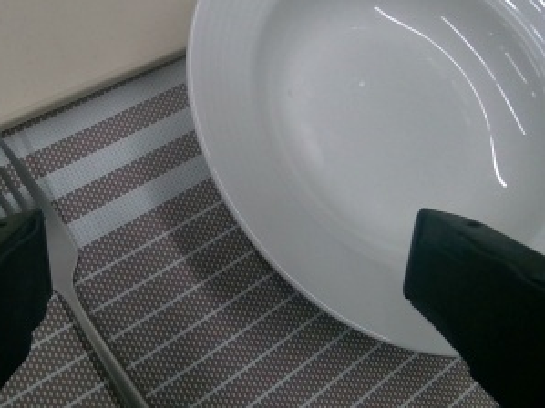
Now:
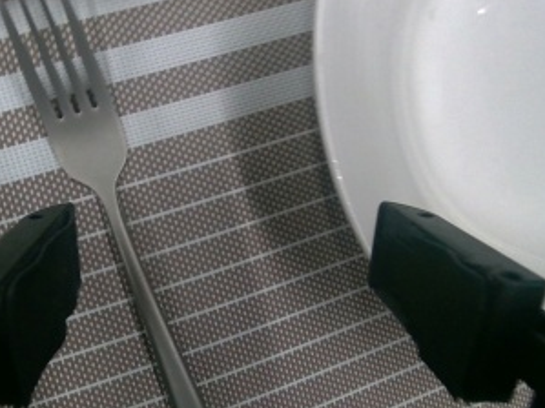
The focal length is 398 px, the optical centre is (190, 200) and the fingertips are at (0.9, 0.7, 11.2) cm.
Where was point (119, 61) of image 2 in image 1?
[57, 181]
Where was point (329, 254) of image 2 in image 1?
[272, 295]
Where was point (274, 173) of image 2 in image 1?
[205, 240]
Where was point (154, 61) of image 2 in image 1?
[85, 175]
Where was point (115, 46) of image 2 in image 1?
[52, 171]
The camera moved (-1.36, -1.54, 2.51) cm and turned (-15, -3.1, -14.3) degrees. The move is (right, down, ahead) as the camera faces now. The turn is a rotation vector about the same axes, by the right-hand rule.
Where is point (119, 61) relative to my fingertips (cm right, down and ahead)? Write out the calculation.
Same point in image 1: (57, 181)
Lens distortion: small
With the camera's turn undone = (57, 181) rotated by (15, 3.1, 14.3) degrees = (96, 43)
Disparity in x = 96 - 119 = -23 px
Pixels from centre = 96 - 190 = -94 px
Depth = (focal length * move right - pixels from centre * move ahead) / disparity = (398 * (-1.36) - (-94) * 2.51) / (-23) = (-541.28 - (-235.94)) / (-23) = -305.34 / (-23) = 13.3 cm
Right of the camera = (x - centre x) * depth / focal length = (119 - 190) * 13.3 / 398 = -2.4 cm
Down from the camera = (y - centre y) * depth / focal length = (61 - 200) * 13.3 / 398 = -4.6 cm
Offset = (right, down, depth) - fingertips = (-2.4, -4.6, 13.3) - (0.9, 0.7, 11.2) = (-3.3, -5.3, 2.1) cm
Between the fingers? no
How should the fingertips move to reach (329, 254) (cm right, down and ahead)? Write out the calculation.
Same point in image 1: (272, 295)
Lens distortion: small
With the camera's turn undone = (272, 295) rotated by (15, 3.1, 14.3) degrees = (279, 210)
Disparity in x = 279 - 329 = -50 px
Pixels from centre = 279 - 190 = 89 px
Depth = (focal length * move right - pixels from centre * move ahead) / disparity = (398 * (-1.36) - 89 * 2.51) / (-50) = (-541.28 - 223.39) / (-50) = -764.67 / (-50) = 15.3 cm
Right of the camera = (x - centre x) * depth / focal length = (329 - 190) * 15.3 / 398 = 5.3 cm
Down from the camera = (y - centre y) * depth / focal length = (254 - 200) * 15.3 / 398 = 2.1 cm
Offset = (right, down, depth) - fingertips = (5.3, 2.1, 15.3) - (0.9, 0.7, 11.2) = (4.4, 1.4, 4.1) cm
Between the fingers? no
